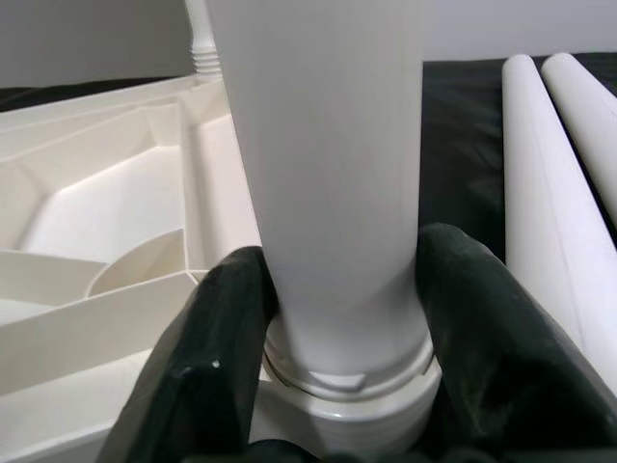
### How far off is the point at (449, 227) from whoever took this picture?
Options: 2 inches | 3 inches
3 inches

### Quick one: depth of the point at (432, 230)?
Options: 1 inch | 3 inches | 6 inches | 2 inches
3 inches

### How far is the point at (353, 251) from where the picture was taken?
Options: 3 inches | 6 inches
3 inches

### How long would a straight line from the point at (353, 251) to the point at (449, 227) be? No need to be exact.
1 inch

